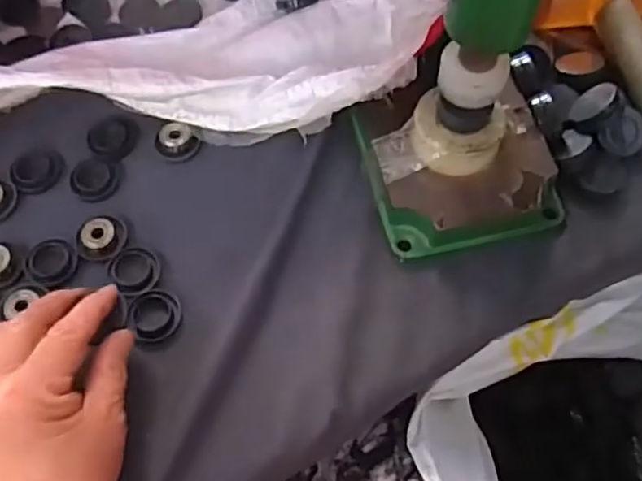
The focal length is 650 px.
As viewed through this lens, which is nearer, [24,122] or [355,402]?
[355,402]

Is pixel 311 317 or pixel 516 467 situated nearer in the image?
pixel 311 317

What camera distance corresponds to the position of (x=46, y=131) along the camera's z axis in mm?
468

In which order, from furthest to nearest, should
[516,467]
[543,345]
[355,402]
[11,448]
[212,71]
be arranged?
[516,467]
[543,345]
[212,71]
[355,402]
[11,448]

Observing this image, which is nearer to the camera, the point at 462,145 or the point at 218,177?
the point at 462,145

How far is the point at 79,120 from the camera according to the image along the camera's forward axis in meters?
0.47

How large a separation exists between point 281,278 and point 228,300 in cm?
3.6

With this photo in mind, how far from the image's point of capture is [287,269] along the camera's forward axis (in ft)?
1.35

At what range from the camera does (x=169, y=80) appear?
0.43 meters

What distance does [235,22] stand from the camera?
50.1 centimetres

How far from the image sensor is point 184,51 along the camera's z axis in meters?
0.49

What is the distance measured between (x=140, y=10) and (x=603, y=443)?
58.7 centimetres

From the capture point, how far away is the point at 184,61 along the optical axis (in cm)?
48.7

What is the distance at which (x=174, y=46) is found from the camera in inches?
19.31

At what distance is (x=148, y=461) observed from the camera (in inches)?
14.18

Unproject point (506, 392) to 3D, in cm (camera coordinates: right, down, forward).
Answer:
(19.2, 15.8, 67.3)

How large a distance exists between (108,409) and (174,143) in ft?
0.67

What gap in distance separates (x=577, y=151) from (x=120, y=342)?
31.0 centimetres

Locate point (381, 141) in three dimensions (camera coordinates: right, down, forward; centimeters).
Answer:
(3.9, -6.4, 41.9)

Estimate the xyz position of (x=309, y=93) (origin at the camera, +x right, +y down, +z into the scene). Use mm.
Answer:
(-8, -99, 439)

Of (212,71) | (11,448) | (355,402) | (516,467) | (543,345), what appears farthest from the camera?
(516,467)

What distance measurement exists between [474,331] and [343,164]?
0.14m

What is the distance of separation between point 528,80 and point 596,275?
138 millimetres
